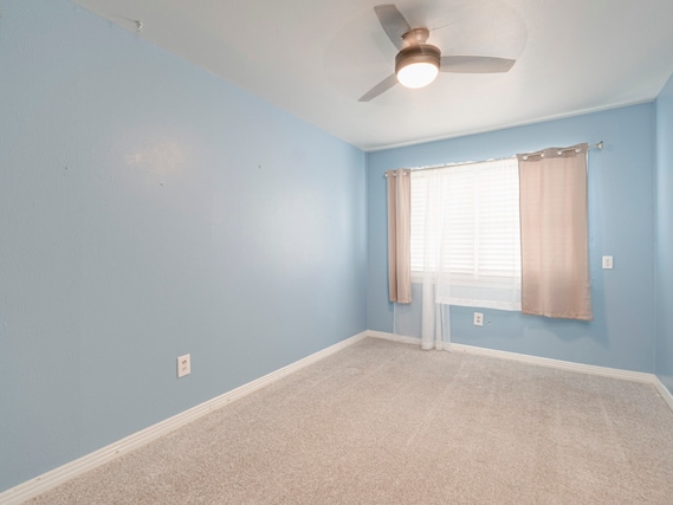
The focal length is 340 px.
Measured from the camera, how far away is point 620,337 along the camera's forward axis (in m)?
3.01

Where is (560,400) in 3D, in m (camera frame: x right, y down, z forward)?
(1.65, 1.09, 2.57)

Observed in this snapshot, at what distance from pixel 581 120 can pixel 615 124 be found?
0.84 ft

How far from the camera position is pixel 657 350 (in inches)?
112

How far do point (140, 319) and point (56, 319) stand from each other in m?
0.40

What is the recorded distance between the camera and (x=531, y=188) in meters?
3.27

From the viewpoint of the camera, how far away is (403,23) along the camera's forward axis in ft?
5.43

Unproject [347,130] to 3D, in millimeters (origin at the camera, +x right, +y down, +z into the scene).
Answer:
(107, -1255, 3539)

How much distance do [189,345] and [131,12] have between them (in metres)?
1.90

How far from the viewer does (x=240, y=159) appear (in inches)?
101

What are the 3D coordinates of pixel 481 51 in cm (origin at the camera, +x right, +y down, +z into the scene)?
(88, -122, 210)

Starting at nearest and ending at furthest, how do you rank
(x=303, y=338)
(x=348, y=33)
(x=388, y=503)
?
(x=388, y=503) < (x=348, y=33) < (x=303, y=338)

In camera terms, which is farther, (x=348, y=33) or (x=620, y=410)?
(x=620, y=410)

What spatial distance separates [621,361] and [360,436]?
251 cm

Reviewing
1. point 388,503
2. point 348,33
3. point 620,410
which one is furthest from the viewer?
point 620,410

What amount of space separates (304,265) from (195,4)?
6.95 ft

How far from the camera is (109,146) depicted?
5.89ft

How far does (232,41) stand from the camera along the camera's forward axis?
1.99 m

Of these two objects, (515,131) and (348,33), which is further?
(515,131)

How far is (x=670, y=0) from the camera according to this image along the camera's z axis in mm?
1713

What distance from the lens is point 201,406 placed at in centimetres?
228

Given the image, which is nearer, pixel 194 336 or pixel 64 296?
pixel 64 296

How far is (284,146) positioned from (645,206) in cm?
308
